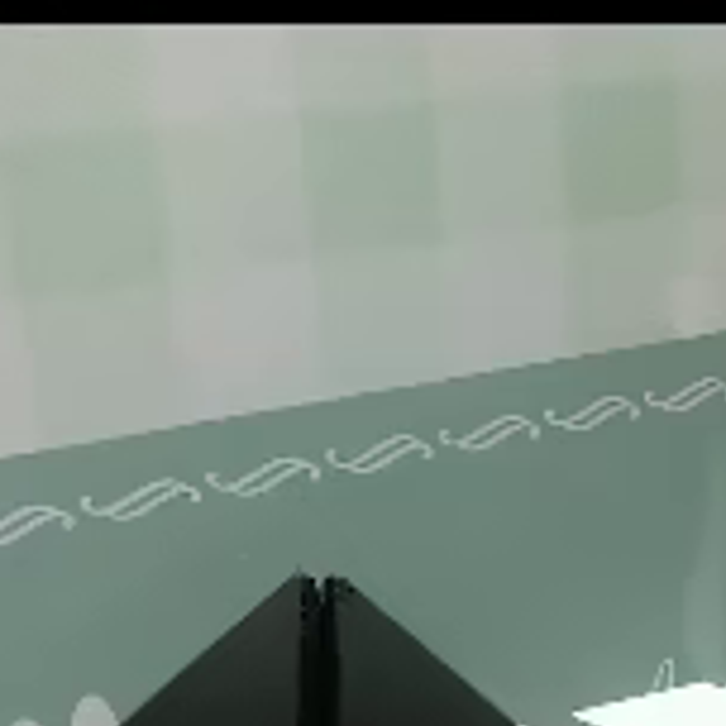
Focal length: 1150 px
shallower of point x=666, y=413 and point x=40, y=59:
point x=40, y=59
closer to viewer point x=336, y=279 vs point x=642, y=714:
point x=336, y=279
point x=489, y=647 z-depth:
359 millimeters
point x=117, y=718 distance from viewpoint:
320 millimeters
